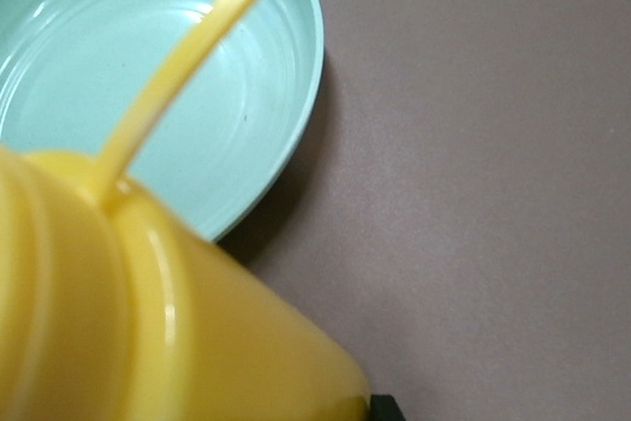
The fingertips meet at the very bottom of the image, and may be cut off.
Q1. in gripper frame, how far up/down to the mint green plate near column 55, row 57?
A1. 14.5 cm up

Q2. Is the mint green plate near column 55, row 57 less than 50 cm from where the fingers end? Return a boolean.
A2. True

